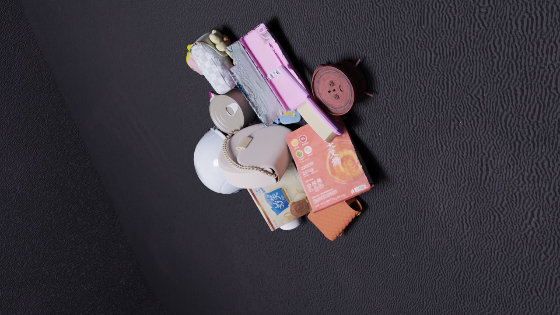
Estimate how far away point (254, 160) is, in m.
1.085
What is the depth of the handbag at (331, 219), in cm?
117.1
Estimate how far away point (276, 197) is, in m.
1.179
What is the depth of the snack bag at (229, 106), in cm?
134.0
